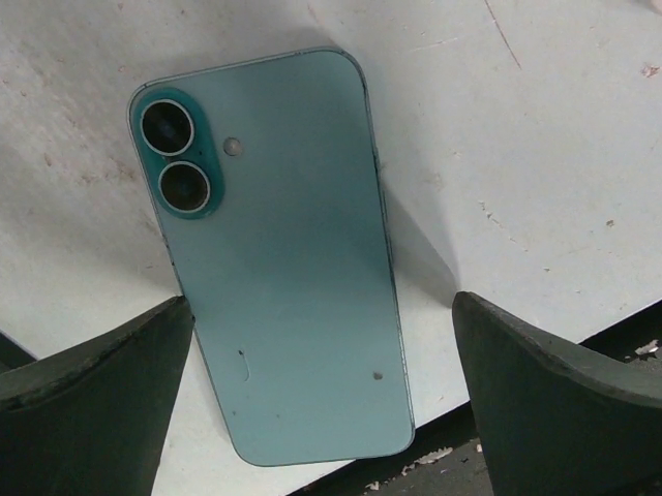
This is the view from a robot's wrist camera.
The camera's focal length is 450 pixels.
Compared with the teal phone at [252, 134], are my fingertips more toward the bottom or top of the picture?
The fingertips are nearer the bottom of the picture than the teal phone at [252, 134].

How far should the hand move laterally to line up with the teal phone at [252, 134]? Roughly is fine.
2 cm left, approximately.

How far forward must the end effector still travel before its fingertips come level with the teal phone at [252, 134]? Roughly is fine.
Around 3 cm forward.

